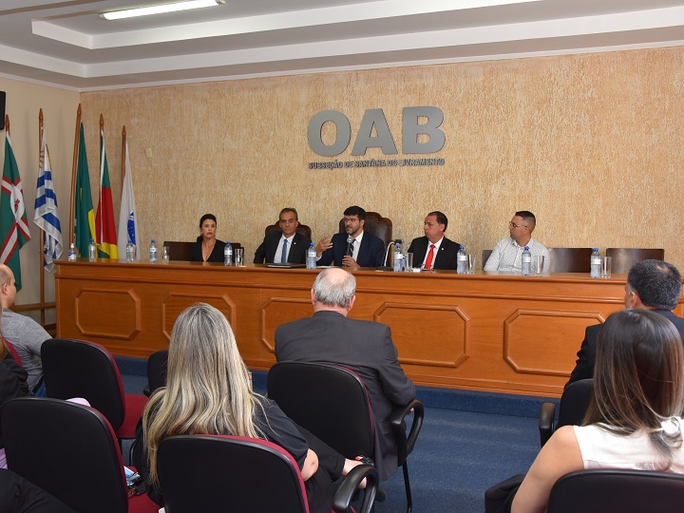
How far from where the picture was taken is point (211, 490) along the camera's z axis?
5.51ft

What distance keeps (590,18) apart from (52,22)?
5198mm

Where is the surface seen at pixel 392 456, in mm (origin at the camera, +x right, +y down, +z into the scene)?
(220, 867, 2861)

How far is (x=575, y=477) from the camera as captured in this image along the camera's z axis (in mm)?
1414

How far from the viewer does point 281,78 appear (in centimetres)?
762

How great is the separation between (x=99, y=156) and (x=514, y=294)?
6086 millimetres

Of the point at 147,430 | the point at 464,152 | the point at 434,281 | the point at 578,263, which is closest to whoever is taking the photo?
the point at 147,430

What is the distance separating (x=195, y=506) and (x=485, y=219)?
18.3ft

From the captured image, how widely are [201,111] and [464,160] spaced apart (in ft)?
10.7

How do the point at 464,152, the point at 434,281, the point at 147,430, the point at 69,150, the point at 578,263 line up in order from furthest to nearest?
1. the point at 69,150
2. the point at 464,152
3. the point at 578,263
4. the point at 434,281
5. the point at 147,430

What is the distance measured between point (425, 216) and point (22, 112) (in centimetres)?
485

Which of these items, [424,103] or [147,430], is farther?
[424,103]

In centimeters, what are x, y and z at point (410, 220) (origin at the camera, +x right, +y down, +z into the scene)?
(75, -39, 715)

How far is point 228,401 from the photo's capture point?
1787 mm

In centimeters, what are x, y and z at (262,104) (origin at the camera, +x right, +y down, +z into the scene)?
(-93, -177, 772)

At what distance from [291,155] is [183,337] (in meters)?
5.99

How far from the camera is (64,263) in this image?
245 inches

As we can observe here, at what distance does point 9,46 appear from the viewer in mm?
6945

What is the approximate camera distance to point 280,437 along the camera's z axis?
1.85 m

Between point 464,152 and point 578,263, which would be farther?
point 464,152

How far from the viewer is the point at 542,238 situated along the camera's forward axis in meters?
6.66

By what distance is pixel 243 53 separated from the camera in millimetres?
7162

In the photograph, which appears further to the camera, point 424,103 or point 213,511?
point 424,103
